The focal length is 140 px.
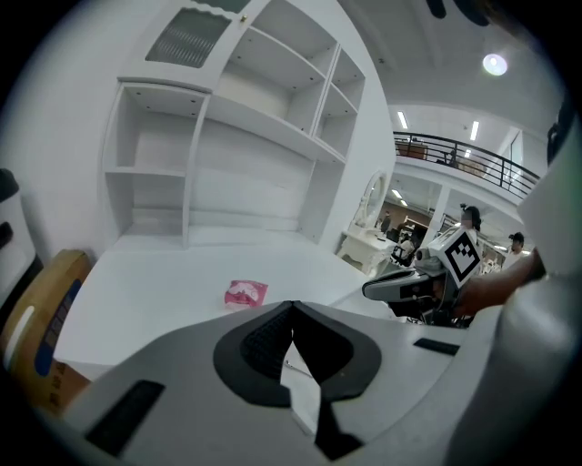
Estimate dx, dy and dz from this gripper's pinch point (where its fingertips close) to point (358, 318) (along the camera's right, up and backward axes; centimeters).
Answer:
(3.2, 0.5, 4.2)

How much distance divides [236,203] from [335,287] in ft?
2.018

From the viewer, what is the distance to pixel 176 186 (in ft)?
1.604

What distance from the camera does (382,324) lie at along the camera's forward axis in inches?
2.25

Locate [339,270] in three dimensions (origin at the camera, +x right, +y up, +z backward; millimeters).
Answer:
(228, -166, -600)

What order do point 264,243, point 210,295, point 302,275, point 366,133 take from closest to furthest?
point 210,295, point 302,275, point 264,243, point 366,133

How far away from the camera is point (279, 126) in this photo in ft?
1.506

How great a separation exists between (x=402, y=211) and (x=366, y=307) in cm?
523.3

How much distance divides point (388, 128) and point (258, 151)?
1840 mm

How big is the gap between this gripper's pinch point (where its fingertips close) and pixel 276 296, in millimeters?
275

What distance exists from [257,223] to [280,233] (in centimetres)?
15.3

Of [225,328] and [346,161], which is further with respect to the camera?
[346,161]

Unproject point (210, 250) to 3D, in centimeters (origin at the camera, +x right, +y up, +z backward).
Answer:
(-28.9, -5.9, -45.9)

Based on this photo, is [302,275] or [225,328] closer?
[225,328]

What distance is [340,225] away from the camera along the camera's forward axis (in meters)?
1.410

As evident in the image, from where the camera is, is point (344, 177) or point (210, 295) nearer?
point (210, 295)

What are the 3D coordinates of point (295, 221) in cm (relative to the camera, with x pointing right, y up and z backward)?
(3.6, 9.1, -96.5)

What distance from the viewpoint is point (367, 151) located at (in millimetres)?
1189

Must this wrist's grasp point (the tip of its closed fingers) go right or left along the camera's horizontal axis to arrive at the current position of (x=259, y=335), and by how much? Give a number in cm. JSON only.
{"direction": "left", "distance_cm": 2.4}

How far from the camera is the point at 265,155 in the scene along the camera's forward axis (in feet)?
2.200

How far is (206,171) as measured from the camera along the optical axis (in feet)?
1.811

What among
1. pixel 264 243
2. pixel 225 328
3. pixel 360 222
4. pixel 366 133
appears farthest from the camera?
pixel 360 222

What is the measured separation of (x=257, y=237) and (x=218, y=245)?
222mm

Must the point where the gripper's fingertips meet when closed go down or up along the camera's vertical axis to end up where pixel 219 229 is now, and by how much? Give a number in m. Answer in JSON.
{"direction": "up", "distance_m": 0.077}

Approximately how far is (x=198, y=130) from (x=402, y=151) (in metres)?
5.073

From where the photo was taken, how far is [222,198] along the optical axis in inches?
25.35

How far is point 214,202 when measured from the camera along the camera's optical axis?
62.7cm
